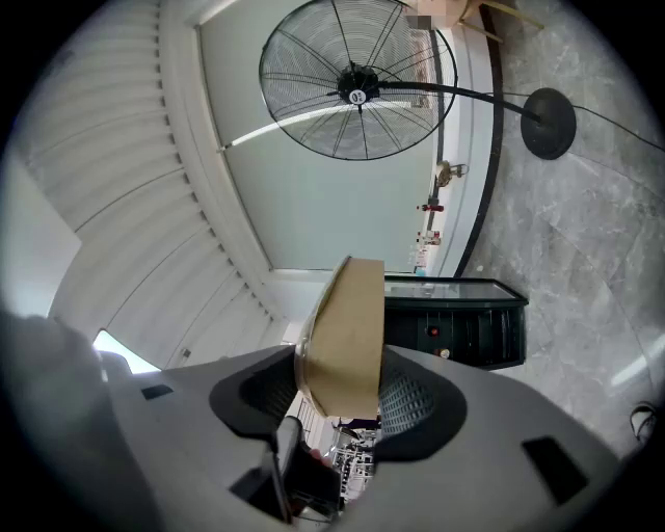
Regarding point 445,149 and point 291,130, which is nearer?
point 291,130

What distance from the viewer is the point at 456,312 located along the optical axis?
2.692 feet

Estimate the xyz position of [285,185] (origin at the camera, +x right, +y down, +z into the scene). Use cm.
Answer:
(-57.0, -94.5, 161.9)

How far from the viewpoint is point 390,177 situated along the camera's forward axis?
135.0cm

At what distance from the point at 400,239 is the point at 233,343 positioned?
2.876 m

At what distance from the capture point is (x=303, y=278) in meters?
2.332

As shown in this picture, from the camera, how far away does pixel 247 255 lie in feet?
7.251

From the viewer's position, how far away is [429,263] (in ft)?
5.680

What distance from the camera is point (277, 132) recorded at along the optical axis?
1.241 m

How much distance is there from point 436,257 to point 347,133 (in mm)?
1475

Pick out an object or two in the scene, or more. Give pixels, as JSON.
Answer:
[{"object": "container", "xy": [346, 338]}]

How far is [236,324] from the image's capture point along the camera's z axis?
2234 millimetres

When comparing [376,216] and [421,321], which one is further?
[376,216]

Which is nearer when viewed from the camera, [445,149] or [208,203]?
[445,149]

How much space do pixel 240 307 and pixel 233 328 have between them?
0.377 metres

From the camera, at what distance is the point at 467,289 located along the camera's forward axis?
974 mm

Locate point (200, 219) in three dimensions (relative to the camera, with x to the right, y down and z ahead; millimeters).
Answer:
(-1766, -641, 1633)

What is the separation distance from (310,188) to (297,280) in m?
1.317
